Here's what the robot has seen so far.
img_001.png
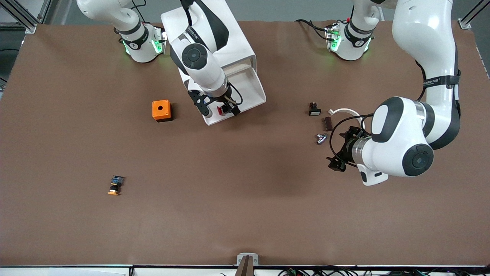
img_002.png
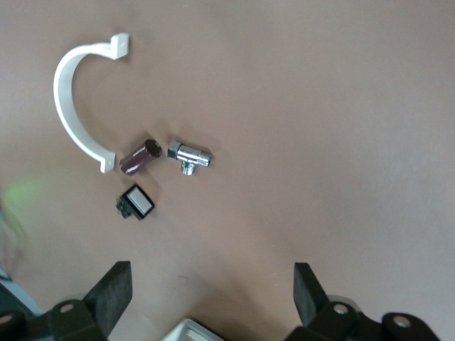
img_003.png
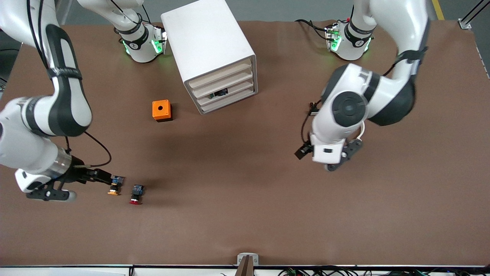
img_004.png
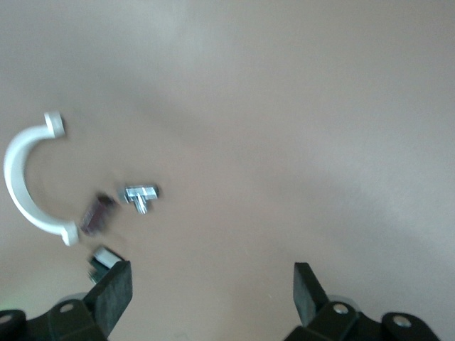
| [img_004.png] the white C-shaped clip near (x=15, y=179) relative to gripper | left: 33 cm, up: 3 cm, forward: 27 cm |
